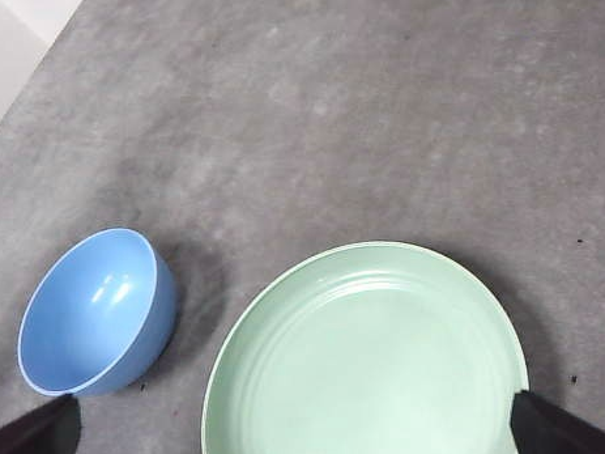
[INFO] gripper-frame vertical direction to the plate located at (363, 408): down
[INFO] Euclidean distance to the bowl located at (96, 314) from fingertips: 16 inches
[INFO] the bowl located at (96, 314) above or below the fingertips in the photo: above
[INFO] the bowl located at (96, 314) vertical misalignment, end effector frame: 6 inches down
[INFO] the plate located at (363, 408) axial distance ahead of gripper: 8 inches
